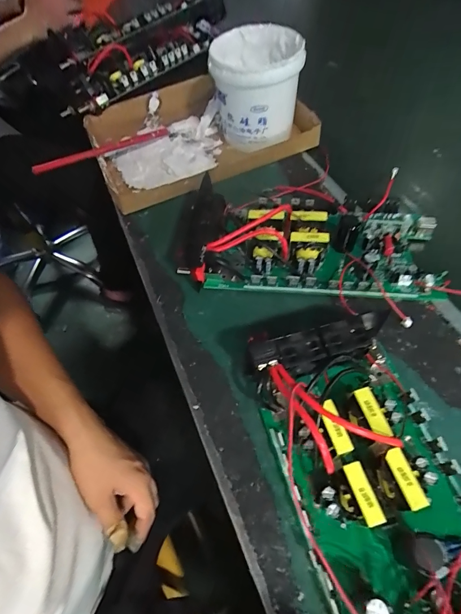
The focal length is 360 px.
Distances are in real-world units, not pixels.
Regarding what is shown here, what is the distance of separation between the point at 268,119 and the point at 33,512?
20.57 inches

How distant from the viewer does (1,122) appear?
891 mm

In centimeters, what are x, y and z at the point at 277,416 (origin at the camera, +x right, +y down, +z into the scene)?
(4.3, 10.0, 32.5)

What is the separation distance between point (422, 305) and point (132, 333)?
40.88 inches

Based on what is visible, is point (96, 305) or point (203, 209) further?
point (96, 305)

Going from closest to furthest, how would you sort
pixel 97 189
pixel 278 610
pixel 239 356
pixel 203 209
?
pixel 278 610, pixel 239 356, pixel 203 209, pixel 97 189

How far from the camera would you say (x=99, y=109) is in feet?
1.858

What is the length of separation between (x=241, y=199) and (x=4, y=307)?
0.305 meters

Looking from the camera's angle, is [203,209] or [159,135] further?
[159,135]

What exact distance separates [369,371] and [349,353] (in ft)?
0.138

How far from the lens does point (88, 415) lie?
1.255 ft

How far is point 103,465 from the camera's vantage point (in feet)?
1.220

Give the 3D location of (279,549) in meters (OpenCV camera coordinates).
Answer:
(0.038, 0.188, 0.277)

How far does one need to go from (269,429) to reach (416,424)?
124 mm

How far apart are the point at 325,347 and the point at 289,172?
0.316m

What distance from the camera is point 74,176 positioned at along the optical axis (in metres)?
1.103

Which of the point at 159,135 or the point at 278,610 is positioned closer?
the point at 278,610

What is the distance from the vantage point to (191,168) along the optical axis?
51.2 cm

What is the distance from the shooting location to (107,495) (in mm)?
367

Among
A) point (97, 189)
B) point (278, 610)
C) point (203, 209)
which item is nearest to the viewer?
point (278, 610)

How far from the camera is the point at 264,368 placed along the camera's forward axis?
11.79 inches

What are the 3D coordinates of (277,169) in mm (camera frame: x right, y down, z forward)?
(68, -203, 525)

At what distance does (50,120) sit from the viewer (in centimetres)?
100.6
